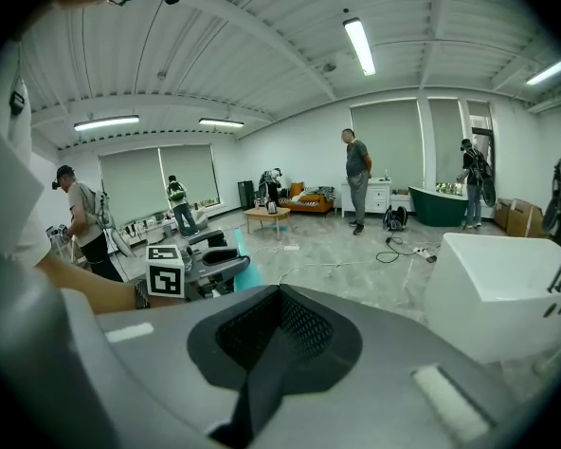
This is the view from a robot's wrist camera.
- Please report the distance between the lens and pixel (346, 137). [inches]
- 80.6 inches
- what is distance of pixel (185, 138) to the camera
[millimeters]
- 3580 millimeters
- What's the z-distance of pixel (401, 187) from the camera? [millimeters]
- 2655 millimeters
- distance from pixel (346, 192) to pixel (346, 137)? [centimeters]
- 119.7 centimeters
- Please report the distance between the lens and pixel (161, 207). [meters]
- 3.591 meters
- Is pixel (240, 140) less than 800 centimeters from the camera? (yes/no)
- yes
